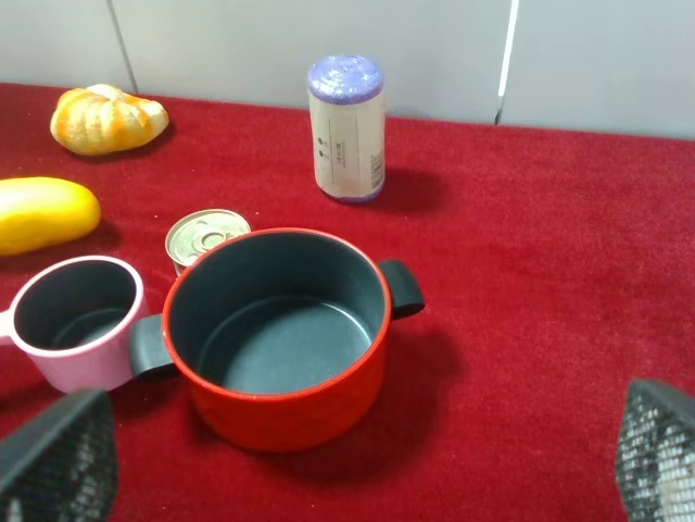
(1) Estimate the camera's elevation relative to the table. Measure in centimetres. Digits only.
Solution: 38.3
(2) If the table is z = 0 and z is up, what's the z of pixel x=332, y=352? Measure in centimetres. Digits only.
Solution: 0.0
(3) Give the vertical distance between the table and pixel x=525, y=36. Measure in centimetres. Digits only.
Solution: 8.8
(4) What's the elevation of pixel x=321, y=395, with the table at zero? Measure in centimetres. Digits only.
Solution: 6.2
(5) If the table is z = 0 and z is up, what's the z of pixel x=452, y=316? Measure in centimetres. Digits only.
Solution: 0.0
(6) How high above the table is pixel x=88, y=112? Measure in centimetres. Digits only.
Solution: 4.1
